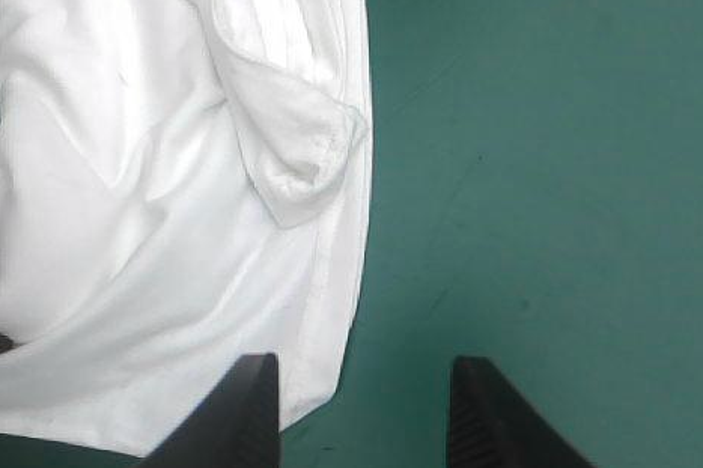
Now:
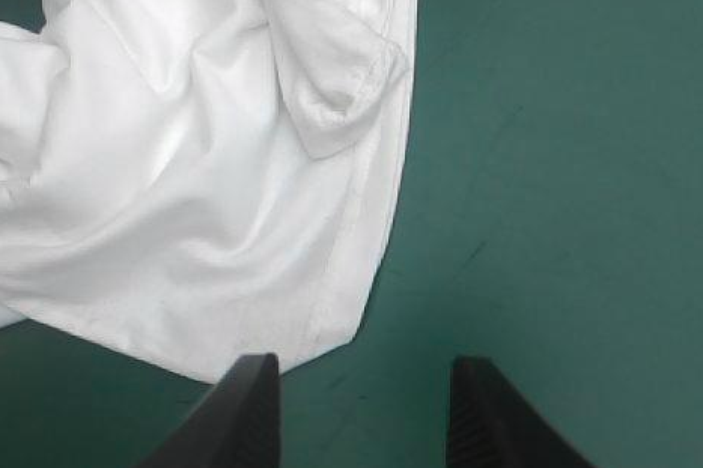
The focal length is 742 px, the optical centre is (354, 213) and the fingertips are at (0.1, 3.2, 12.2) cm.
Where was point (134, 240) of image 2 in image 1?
[96, 334]
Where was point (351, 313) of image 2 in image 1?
[327, 381]
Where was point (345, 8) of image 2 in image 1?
[300, 78]
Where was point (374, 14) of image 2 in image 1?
[329, 80]
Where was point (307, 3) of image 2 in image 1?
[263, 78]
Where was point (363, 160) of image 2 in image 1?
[329, 223]
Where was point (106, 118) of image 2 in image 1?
[59, 217]
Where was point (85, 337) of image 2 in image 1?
[45, 438]
